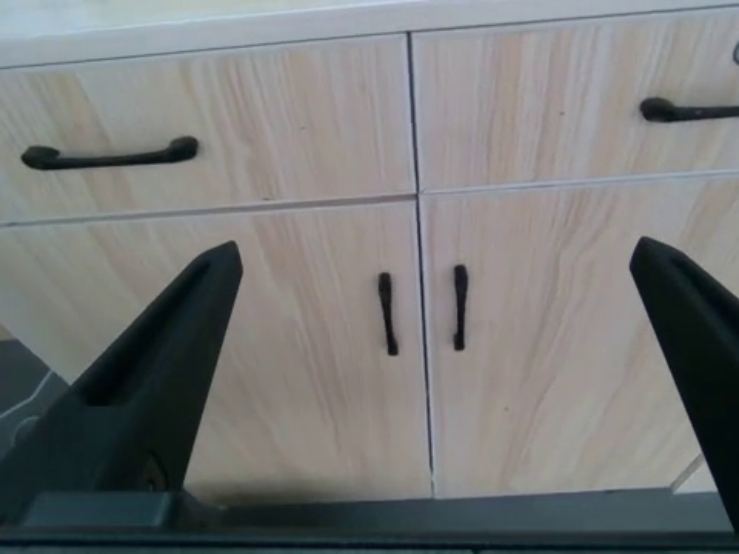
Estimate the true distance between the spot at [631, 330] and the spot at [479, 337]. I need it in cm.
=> 17.4
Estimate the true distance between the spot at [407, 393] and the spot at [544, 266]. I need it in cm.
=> 26.6
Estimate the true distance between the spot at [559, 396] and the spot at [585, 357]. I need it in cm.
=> 10.0
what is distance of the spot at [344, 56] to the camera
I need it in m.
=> 0.287
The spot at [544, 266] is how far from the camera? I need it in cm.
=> 44.5
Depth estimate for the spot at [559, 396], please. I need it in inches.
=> 26.2
